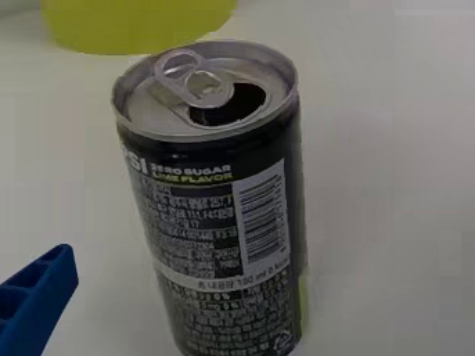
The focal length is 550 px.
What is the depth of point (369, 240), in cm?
23.0
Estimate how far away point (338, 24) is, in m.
0.43
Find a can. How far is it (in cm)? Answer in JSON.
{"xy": [222, 209], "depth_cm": 14.4}
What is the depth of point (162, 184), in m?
0.14
